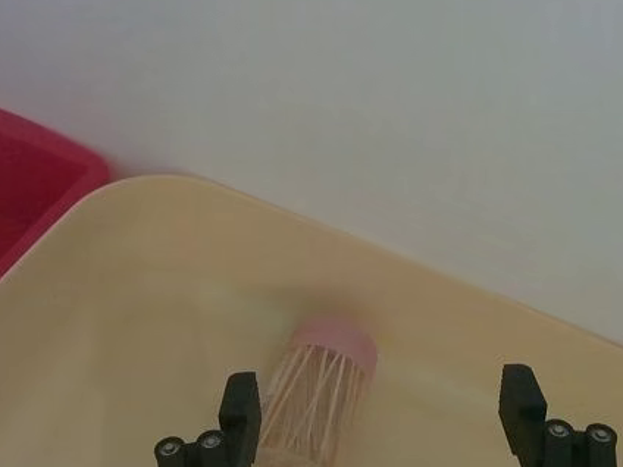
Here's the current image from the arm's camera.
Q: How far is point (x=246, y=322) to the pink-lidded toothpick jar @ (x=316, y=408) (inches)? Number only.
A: 3.0
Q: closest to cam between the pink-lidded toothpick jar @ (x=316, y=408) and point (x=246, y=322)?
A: pink-lidded toothpick jar @ (x=316, y=408)
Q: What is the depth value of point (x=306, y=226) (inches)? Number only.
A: 11.4
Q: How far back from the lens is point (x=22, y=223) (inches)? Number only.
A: 12.9
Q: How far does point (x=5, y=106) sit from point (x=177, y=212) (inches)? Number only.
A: 4.5
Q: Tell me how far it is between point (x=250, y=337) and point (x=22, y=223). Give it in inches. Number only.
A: 5.5
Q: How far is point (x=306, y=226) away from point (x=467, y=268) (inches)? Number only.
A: 3.3
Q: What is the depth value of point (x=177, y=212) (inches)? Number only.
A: 12.0
